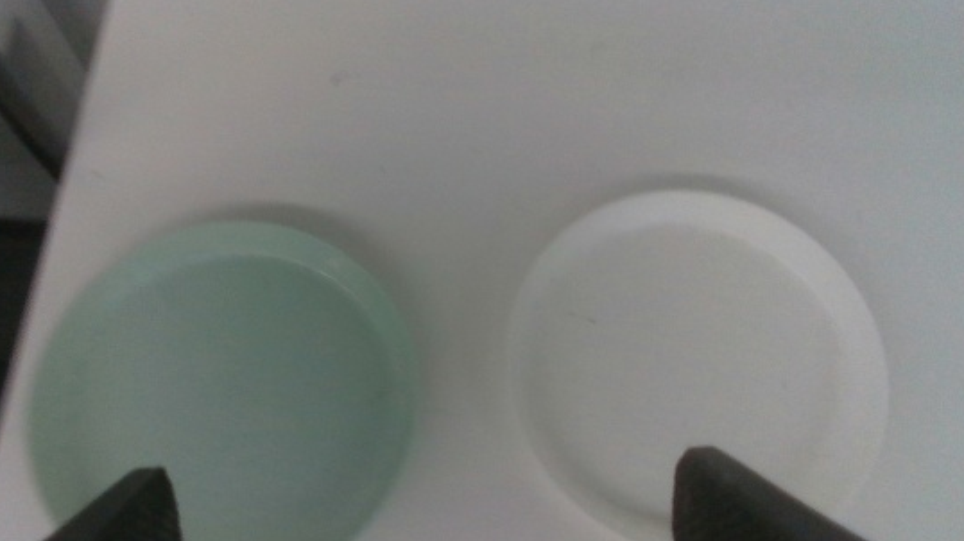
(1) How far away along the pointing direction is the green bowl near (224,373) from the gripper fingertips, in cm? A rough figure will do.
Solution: 27 centimetres
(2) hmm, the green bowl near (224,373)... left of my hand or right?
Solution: Left
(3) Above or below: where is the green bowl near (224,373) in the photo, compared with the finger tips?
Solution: Above
